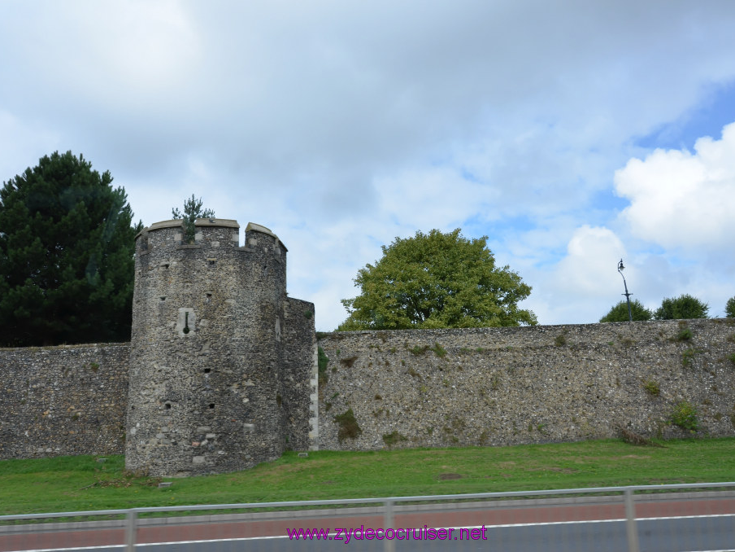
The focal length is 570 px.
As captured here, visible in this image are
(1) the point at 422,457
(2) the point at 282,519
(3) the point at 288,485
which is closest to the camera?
(2) the point at 282,519

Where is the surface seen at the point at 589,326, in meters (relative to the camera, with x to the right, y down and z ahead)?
(9.26, 2.13, 23.39)

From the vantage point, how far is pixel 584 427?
865 inches

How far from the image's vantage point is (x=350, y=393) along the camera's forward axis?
73.7 feet

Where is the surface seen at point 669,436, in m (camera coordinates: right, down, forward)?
(11.78, 6.26, 21.71)

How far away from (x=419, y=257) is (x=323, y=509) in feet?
113

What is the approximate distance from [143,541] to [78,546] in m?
0.87

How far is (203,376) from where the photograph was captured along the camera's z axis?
1855 cm

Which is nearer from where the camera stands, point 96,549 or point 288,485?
point 96,549

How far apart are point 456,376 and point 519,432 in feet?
10.6

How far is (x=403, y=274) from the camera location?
38469 millimetres

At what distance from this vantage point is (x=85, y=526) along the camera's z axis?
6409 millimetres

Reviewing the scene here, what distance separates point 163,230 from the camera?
65.0ft

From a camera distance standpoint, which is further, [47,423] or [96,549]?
[47,423]

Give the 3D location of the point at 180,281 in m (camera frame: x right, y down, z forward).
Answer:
(-6.24, 0.18, 19.23)

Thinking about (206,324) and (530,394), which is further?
(530,394)

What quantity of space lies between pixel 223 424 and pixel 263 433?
60.2 inches

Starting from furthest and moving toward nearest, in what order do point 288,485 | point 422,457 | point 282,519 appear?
point 422,457 → point 288,485 → point 282,519

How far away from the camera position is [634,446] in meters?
20.5

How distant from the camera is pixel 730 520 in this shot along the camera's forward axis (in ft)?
21.5

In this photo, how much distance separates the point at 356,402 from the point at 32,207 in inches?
823

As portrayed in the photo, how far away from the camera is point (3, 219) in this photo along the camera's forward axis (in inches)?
1164

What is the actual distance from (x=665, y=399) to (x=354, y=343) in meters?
12.7
